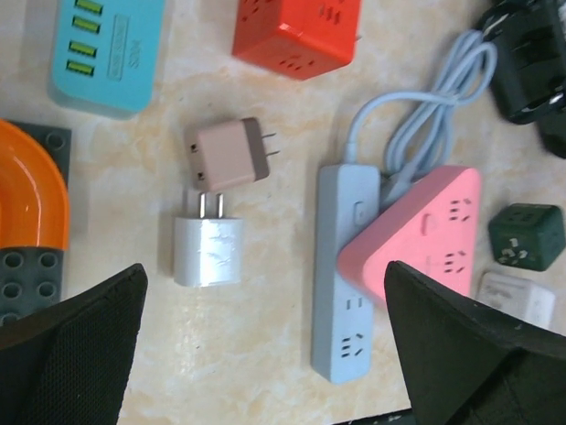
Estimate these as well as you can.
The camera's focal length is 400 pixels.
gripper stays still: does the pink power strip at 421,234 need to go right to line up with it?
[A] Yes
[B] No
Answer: [B] No
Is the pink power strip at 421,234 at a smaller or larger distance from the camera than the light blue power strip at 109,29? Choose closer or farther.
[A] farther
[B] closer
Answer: [A] farther
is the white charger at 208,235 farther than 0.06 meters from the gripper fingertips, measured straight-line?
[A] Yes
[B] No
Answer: [A] Yes
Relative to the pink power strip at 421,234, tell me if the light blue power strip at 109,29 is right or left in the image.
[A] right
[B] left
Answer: [B] left
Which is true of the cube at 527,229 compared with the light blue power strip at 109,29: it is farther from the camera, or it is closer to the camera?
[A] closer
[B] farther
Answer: [B] farther
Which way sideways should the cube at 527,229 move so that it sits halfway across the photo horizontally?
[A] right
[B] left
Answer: [B] left
